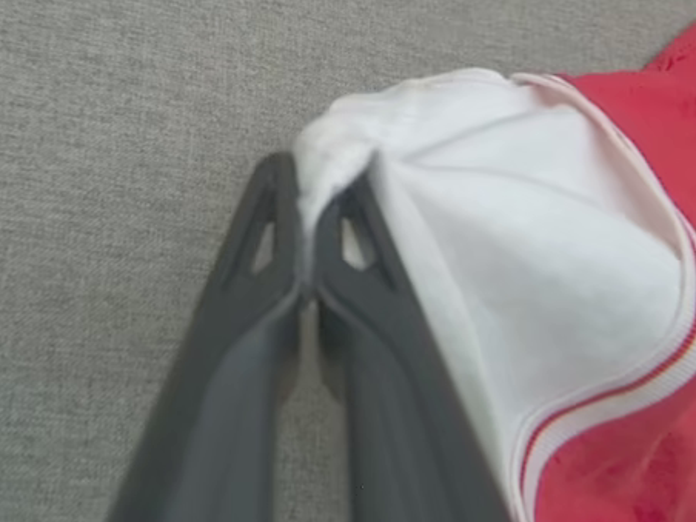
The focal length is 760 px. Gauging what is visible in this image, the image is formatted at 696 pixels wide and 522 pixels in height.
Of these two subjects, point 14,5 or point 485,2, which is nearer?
point 14,5

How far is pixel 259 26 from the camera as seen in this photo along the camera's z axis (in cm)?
21.6

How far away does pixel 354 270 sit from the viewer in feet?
0.275

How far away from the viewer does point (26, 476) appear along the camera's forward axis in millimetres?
171

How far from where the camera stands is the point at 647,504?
0.240m

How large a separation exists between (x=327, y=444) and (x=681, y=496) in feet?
0.368

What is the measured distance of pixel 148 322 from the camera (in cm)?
18.7

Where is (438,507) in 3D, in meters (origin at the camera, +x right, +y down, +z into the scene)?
(0.007, 0.020, 0.067)

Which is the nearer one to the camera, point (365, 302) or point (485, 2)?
point (365, 302)

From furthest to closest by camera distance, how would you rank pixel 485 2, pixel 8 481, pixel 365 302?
1. pixel 485 2
2. pixel 8 481
3. pixel 365 302

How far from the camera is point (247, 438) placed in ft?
0.226

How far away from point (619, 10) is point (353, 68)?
0.130 m

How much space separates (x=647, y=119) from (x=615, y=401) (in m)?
0.144

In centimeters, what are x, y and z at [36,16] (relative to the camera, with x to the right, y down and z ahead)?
(-8.3, -6.4, 18.6)

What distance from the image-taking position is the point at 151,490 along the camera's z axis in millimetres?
63

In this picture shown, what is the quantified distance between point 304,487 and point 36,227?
9.2 cm

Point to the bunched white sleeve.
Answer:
(525, 273)

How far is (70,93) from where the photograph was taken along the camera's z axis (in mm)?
187
